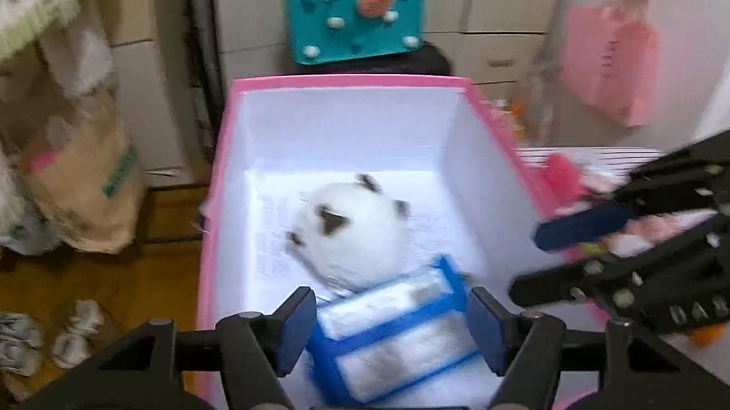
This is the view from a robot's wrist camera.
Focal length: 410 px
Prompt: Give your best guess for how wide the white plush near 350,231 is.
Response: The white plush near 350,231 measures 8.2 cm across.

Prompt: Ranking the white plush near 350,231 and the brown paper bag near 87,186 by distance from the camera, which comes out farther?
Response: Of the white plush near 350,231 and the brown paper bag near 87,186, the more remote from the camera is the brown paper bag.

